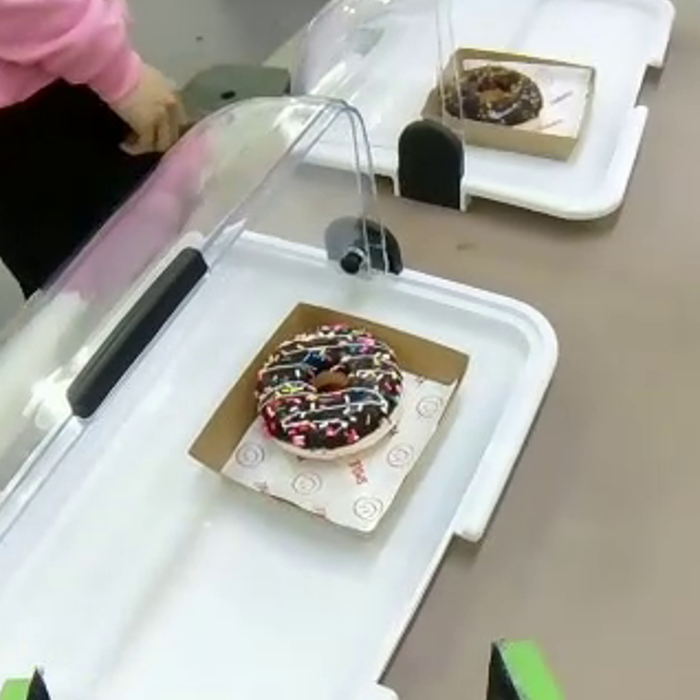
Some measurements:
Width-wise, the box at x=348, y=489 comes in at 13.0 cm.
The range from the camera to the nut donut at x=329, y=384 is 49.7 cm.
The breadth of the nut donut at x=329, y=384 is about 8.9 cm.
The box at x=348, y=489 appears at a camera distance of 47.6 cm.
